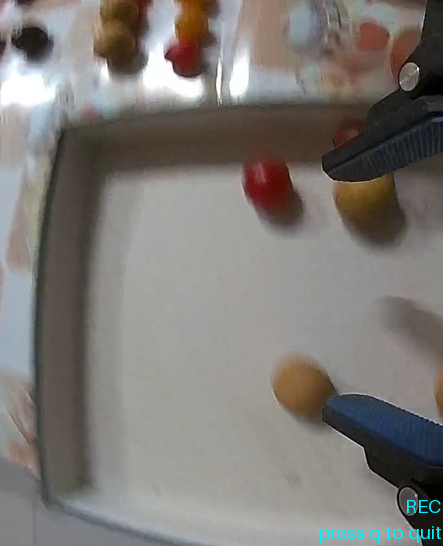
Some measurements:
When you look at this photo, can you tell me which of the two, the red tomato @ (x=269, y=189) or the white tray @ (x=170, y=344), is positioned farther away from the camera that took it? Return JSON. {"result": "white tray"}
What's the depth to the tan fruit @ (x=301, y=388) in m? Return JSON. {"result_m": 0.161}
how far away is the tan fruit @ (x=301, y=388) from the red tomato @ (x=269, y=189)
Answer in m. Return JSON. {"result_m": 0.087}
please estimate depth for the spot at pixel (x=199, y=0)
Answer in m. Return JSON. {"result_m": 0.208}
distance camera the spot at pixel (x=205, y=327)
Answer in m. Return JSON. {"result_m": 0.198}
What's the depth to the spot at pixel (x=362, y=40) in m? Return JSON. {"result_m": 0.193}
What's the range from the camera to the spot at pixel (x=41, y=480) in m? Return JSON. {"result_m": 0.182}
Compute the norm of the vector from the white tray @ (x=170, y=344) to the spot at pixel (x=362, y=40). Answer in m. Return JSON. {"result_m": 0.202}
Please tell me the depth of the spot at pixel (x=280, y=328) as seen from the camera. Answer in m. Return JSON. {"result_m": 0.188}
